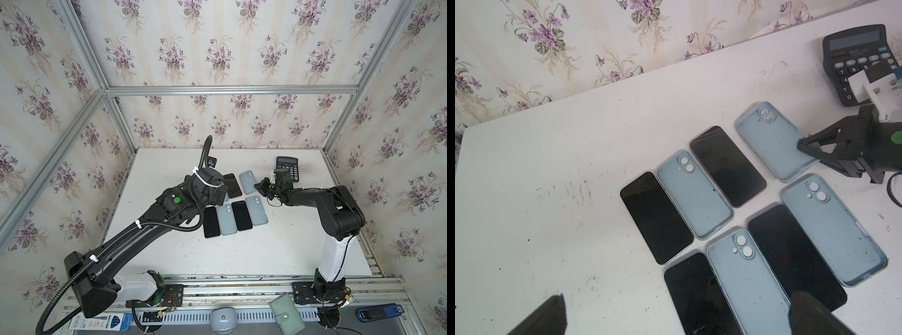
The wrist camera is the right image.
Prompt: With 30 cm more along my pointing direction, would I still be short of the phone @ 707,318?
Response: No

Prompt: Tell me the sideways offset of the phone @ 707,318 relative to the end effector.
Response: Right by 4.2 cm

